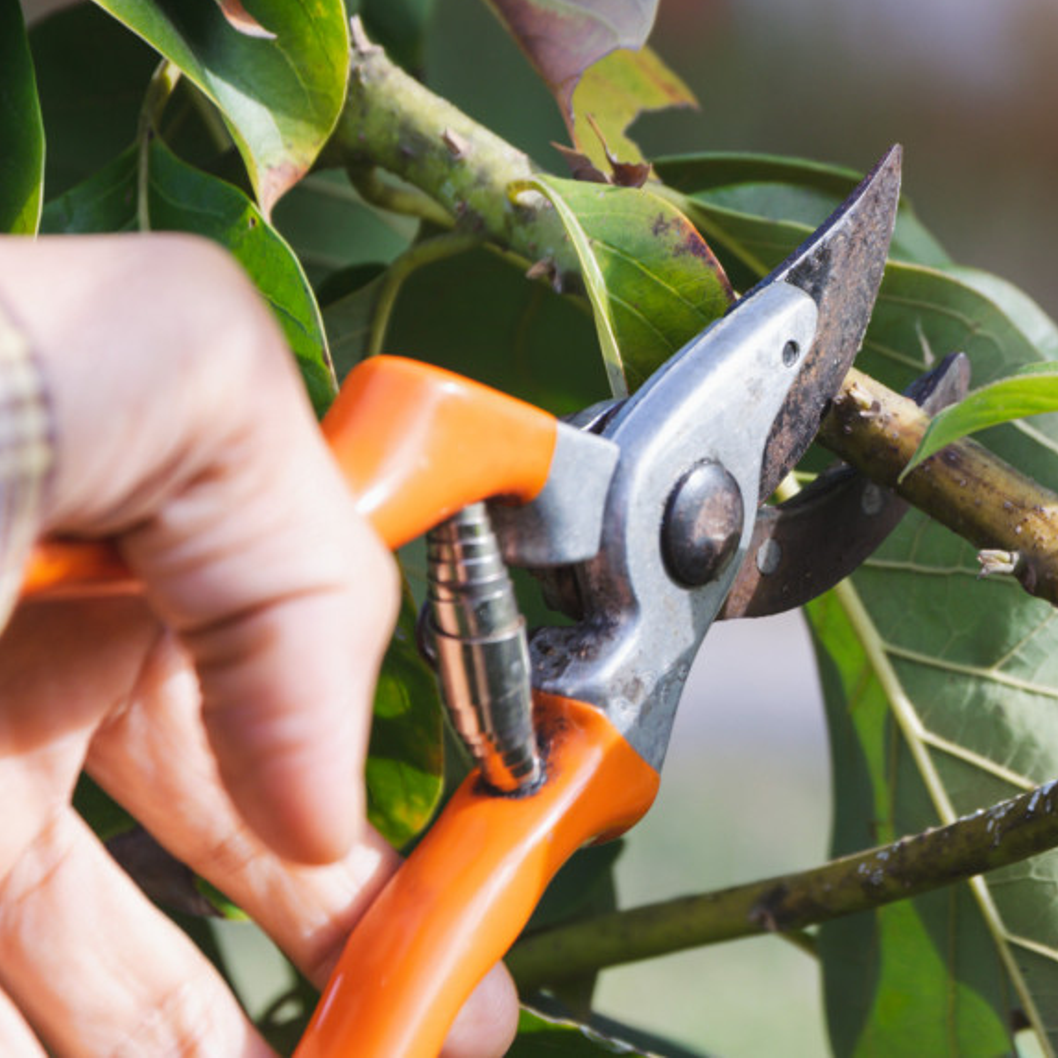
- How wide do my fingers need to spread to hold the orange shear handle at (x=381, y=464)?
- 0.02 m
- How long is the metal spring at (x=480, y=652) physically?
- 0.04 m
- Length of the pivot bolt at (x=702, y=525) (longest side)?
- 0.02 m
- Depth reading at the orange shear handle at (x=381, y=464)?
- 0.23 m
- How far is the metal spring at (x=480, y=652) from me, looking through this camera?
- 0.25 m
- Checking: how far is the pivot bolt at (x=702, y=525) from my camera right now?
- 0.28 m
- Does the metal spring at (x=480, y=652) fit in 0.03 m of space side to side? True or false?
- true
